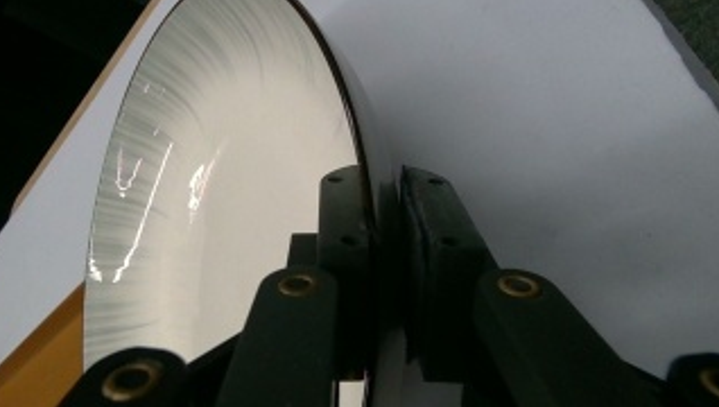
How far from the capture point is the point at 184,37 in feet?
0.593

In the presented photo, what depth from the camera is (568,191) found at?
12.1 cm

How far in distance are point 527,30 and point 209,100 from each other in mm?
116

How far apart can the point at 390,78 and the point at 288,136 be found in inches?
1.62

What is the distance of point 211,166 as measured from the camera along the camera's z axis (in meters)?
0.193

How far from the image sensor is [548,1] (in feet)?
0.444

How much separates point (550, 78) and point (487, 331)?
88 millimetres

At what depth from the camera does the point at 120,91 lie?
0.399 meters

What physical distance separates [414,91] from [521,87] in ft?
0.121

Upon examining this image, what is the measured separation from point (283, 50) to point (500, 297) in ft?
0.368

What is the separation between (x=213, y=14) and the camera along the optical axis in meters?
0.167

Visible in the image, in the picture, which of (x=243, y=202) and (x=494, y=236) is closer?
(x=494, y=236)

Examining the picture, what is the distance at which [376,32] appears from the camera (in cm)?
18.2

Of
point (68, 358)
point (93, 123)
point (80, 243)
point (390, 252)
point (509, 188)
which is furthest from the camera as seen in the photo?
point (93, 123)

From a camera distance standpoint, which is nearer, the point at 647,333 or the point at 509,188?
the point at 647,333

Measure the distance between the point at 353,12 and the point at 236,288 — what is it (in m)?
0.118

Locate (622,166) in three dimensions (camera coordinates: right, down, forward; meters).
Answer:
(0.060, -0.009, 0.114)

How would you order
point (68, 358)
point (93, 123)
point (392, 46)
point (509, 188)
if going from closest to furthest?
point (509, 188)
point (392, 46)
point (68, 358)
point (93, 123)

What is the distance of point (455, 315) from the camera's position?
0.077 meters

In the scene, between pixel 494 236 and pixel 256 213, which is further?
pixel 256 213

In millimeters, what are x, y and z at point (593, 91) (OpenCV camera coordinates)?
(57, -28, 122)

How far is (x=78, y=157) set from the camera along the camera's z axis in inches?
17.25

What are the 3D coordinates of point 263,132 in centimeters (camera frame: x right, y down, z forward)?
(-3.4, -2.6, 17.4)
